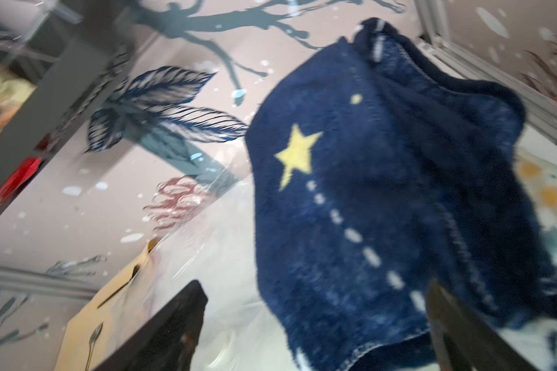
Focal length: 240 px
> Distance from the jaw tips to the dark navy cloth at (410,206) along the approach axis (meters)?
0.074 meters
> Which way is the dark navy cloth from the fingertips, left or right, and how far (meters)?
right: 0.068 meters
